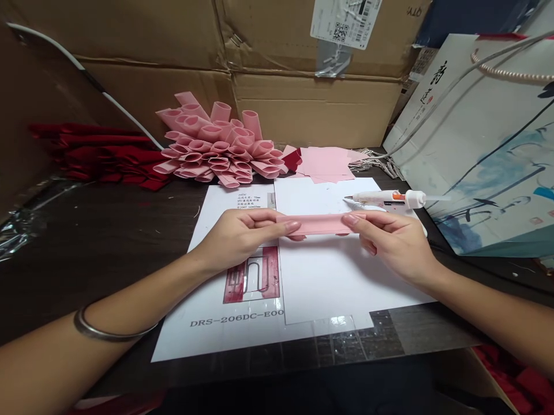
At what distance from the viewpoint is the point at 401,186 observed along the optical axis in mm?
351

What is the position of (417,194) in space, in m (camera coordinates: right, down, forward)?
(0.174, -0.022, 0.203)

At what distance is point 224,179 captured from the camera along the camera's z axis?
1.083ft

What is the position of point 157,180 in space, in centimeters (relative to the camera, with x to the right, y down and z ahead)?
(-19.9, -6.2, 35.6)

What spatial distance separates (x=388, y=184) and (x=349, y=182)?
0.088 m

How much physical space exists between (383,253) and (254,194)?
24.5cm

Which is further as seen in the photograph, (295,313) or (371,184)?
(371,184)

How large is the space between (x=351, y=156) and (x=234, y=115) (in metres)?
0.253

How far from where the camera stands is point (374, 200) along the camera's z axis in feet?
0.833

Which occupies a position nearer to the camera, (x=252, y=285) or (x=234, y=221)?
(x=234, y=221)

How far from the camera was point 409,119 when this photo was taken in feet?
1.177

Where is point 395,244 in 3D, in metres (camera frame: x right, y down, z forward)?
(0.115, 0.048, 0.163)

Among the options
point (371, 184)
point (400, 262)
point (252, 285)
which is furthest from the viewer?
point (371, 184)

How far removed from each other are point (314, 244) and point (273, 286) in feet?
0.282

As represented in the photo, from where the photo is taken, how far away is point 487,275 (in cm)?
20.3

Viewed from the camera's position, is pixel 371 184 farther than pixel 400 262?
Yes

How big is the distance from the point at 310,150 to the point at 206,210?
270 millimetres

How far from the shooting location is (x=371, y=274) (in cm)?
21.9

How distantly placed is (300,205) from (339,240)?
0.330 feet

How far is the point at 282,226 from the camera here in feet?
0.657

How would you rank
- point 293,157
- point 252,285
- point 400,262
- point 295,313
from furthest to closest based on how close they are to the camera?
1. point 293,157
2. point 252,285
3. point 295,313
4. point 400,262

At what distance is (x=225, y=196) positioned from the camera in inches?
13.51

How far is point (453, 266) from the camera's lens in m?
0.214
